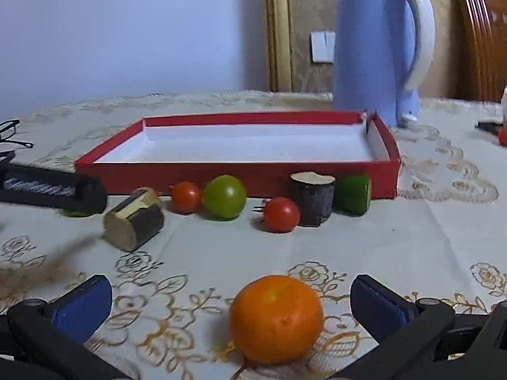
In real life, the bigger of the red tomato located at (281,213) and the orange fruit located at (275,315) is the orange fruit.
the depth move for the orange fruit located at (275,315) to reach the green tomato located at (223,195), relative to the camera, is farther
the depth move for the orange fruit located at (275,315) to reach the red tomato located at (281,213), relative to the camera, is farther
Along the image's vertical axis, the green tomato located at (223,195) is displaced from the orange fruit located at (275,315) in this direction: up.
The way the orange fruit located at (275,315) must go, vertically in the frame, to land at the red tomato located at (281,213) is up.
